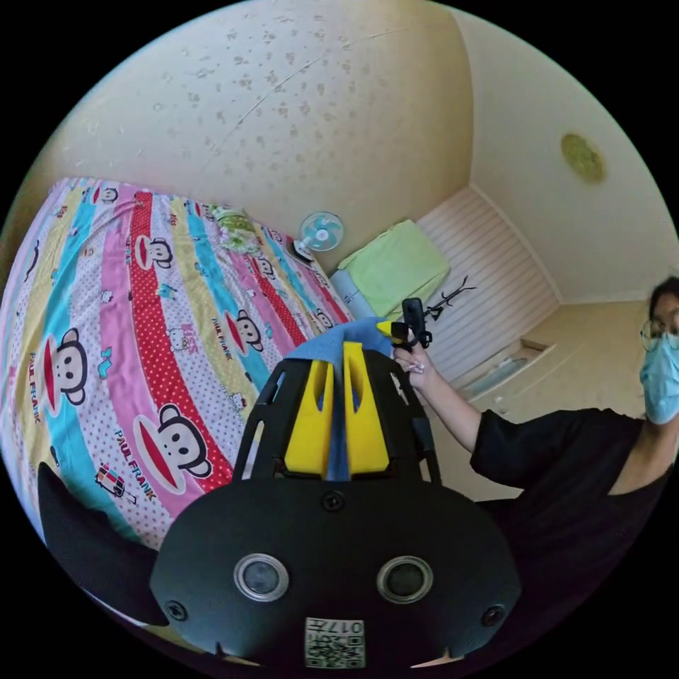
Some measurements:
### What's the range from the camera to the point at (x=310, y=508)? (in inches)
Roughly 1.7 in.

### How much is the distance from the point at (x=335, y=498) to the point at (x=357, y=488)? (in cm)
Roughly 0.7 cm.

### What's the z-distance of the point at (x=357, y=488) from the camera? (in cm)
Roughly 4.9 cm.

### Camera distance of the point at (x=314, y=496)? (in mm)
Roughly 46 mm.

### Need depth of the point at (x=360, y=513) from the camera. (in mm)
Roughly 43 mm.

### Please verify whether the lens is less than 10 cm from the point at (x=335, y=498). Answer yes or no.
Yes.

